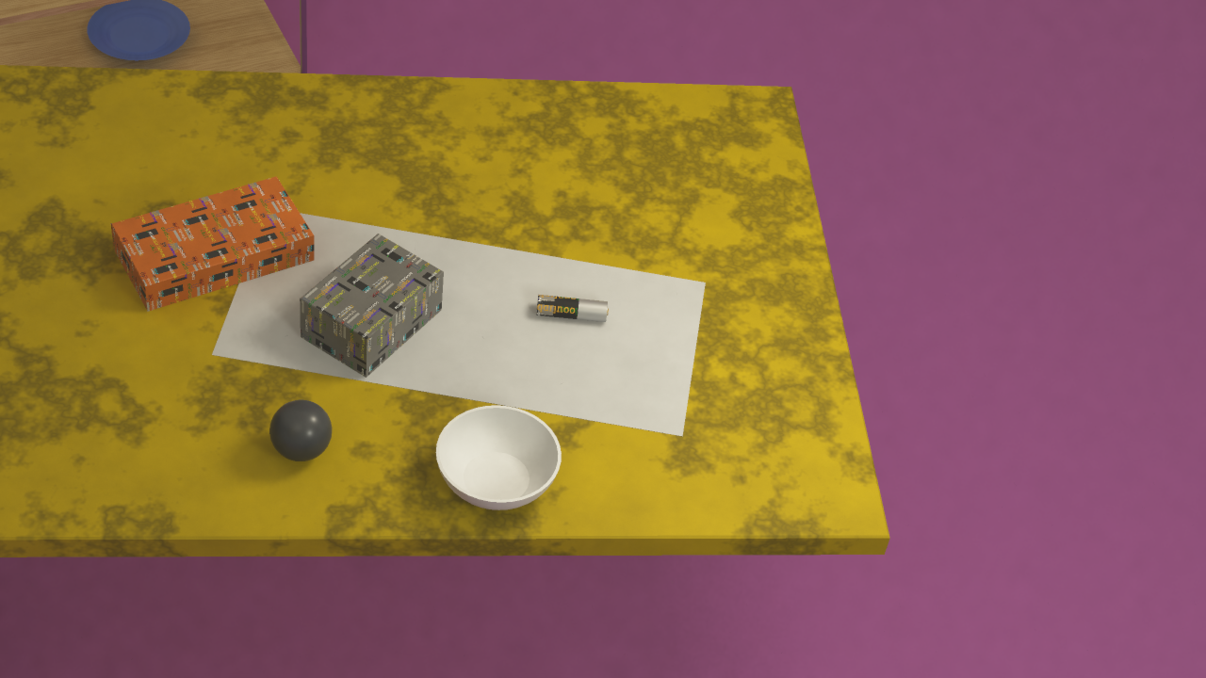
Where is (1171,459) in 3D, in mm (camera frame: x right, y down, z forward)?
(817, 173, 2837)

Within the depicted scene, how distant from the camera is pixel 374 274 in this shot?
1915mm

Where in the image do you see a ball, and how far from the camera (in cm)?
[301, 430], 178.2 cm

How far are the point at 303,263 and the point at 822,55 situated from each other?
5.272ft

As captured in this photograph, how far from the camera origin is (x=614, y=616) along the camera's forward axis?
255.4 cm

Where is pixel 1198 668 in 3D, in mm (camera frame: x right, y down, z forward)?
(782, 432, 2591)

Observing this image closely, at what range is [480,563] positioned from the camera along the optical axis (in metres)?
2.589

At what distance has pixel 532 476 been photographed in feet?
6.000

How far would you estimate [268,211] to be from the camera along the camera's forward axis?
198.7cm

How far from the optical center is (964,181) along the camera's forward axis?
3.203 meters

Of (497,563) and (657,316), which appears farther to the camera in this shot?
(497,563)

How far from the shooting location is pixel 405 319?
6.261ft

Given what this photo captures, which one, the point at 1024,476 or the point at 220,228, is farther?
the point at 1024,476

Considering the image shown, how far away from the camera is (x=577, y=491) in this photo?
1831 millimetres

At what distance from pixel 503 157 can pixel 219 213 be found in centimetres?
32.5

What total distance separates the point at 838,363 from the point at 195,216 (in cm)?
65.9

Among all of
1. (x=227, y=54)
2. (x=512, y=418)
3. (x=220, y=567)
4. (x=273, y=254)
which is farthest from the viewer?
(x=227, y=54)

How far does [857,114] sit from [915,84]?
0.141 metres
